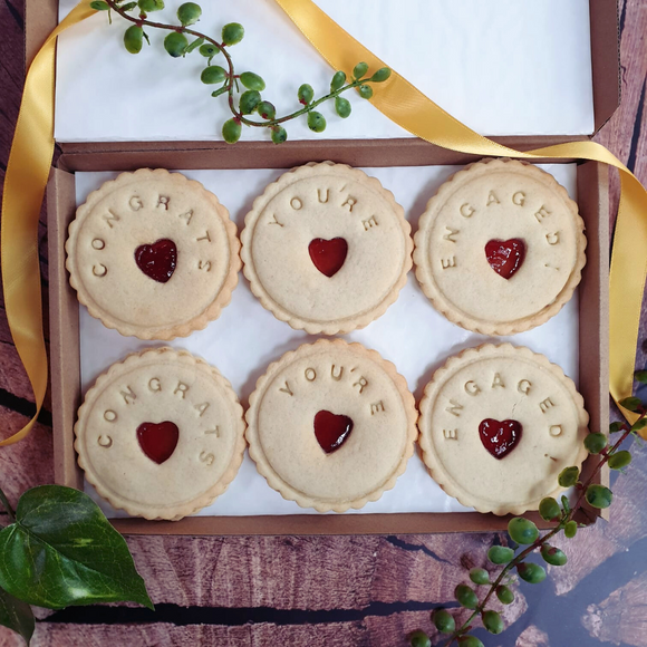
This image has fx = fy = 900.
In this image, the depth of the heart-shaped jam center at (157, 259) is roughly 14.3 inches.
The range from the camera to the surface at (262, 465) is 14.3 inches.
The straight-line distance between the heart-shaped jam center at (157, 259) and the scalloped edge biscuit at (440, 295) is 4.5 inches.
